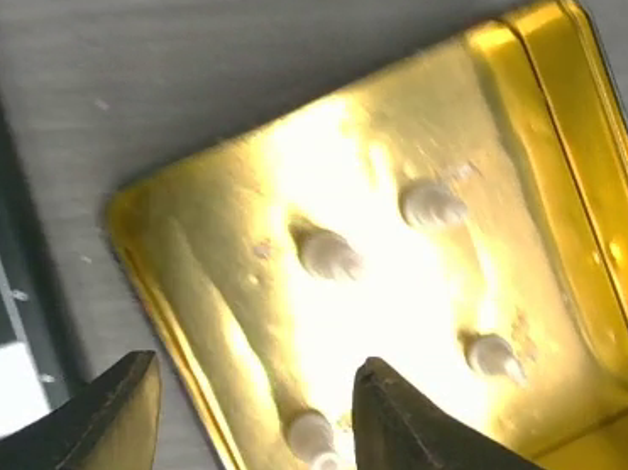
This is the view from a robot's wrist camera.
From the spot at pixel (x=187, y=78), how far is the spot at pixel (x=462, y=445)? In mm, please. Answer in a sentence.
The Euclidean distance from the spot at pixel (x=187, y=78) to the spot at pixel (x=462, y=445) measures 209 millimeters.
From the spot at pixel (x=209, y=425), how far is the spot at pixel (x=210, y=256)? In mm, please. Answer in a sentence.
The Euclidean distance from the spot at pixel (x=209, y=425) to the spot at pixel (x=210, y=256) measures 64 millimeters.
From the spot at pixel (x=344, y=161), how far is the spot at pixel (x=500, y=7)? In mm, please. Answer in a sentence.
The Euclidean distance from the spot at pixel (x=344, y=161) to the spot at pixel (x=500, y=7) measures 85 millimeters.
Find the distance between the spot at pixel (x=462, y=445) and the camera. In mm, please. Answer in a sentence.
The spot at pixel (x=462, y=445) is at a depth of 94 millimeters.
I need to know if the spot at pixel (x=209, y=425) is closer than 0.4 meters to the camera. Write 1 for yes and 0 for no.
1
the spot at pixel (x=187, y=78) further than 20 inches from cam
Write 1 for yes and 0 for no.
0
